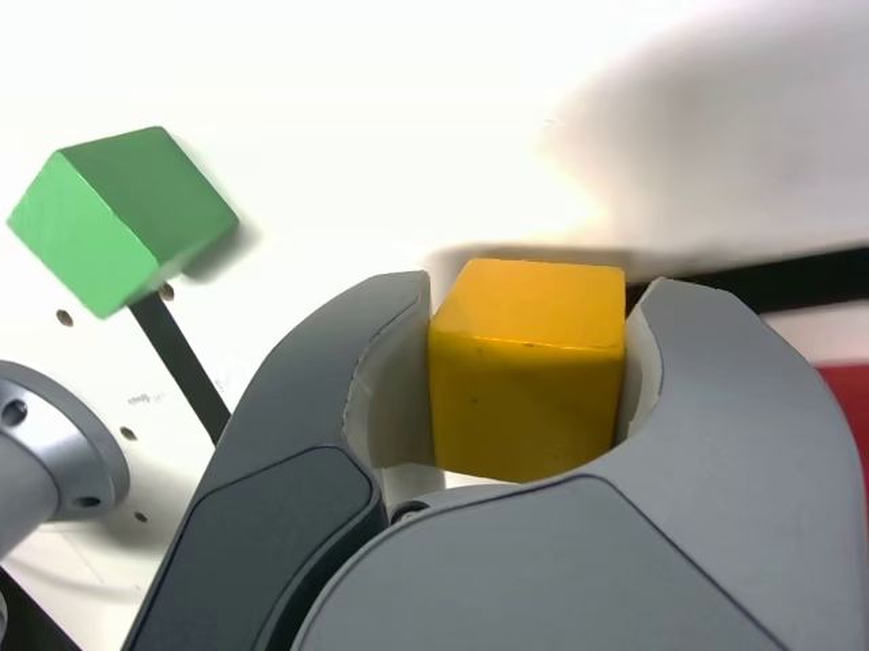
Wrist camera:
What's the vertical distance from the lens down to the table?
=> Approximately 15.3 cm.
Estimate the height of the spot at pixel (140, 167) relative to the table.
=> Approximately 2.1 cm.
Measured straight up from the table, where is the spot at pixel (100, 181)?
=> Approximately 3.7 cm.
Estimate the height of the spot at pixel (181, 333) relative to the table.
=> Approximately 0.0 cm.
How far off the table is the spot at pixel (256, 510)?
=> Approximately 11.5 cm.
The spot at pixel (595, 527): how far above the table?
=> Approximately 11.2 cm.
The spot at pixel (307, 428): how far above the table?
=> Approximately 10.1 cm.
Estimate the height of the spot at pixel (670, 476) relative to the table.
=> Approximately 10.3 cm.
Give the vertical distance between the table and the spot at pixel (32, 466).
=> Approximately 2.7 cm.
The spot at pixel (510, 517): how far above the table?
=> Approximately 11.2 cm.
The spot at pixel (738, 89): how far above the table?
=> Approximately 0.0 cm.
